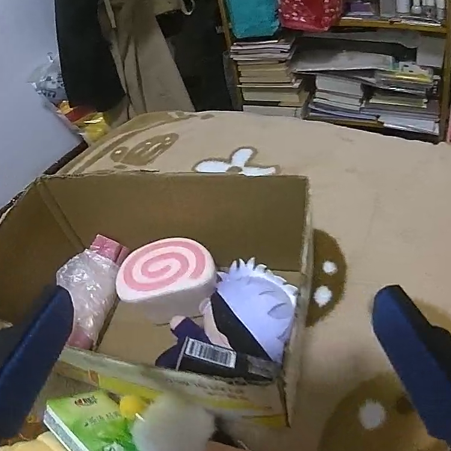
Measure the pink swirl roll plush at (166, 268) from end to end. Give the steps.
Real span ≈ 6.8 cm
Edges: (166, 239), (166, 323)
Apparent span = 323 - 239 = 84 px
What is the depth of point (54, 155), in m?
1.328
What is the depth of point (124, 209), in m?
0.314
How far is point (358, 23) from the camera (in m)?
0.921
